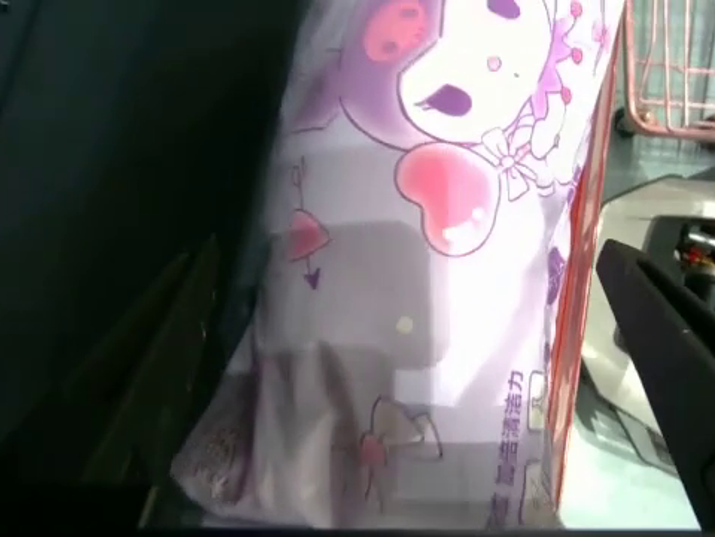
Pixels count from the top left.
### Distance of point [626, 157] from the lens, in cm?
~116.3 cm

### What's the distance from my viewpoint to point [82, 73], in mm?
~270 mm

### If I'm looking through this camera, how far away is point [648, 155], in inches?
~45.6 in

